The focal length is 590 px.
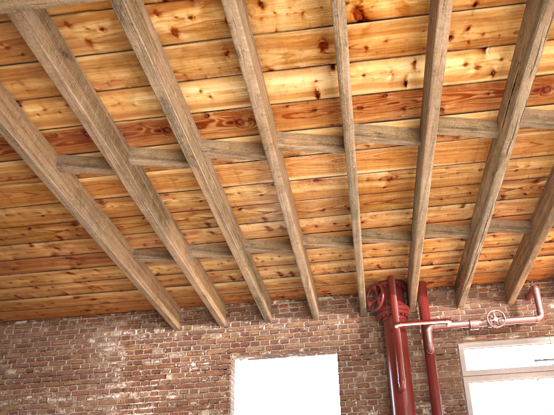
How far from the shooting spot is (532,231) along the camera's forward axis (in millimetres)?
5669

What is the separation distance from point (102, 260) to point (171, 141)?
2245mm

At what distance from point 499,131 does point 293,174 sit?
1689mm

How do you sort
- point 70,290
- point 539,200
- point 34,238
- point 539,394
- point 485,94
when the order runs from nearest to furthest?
1. point 485,94
2. point 539,200
3. point 34,238
4. point 539,394
5. point 70,290

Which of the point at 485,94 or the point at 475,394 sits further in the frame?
the point at 475,394

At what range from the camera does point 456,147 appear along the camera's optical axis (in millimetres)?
4763

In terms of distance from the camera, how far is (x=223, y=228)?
5284 mm

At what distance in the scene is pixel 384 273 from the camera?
671 centimetres

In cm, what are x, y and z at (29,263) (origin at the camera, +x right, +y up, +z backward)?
(-264, -61, -640)

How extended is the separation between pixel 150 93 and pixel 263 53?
876mm

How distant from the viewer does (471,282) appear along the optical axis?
20.7 feet

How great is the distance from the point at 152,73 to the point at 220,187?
158cm

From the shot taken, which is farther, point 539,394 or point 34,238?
point 539,394

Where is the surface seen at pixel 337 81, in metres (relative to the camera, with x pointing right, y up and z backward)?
(0.42, 0.87, -4.14)

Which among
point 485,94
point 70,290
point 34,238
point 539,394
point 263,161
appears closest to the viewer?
point 485,94

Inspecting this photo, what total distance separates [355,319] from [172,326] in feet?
7.47

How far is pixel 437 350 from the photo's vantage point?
6.70 metres

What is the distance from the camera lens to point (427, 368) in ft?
21.0

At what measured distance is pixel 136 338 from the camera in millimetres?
7386

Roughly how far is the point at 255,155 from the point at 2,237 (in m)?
2.91

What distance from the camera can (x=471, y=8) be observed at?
3628 millimetres

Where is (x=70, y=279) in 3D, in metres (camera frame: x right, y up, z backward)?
(-2.34, -0.82, -6.74)

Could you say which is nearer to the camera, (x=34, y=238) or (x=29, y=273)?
(x=34, y=238)
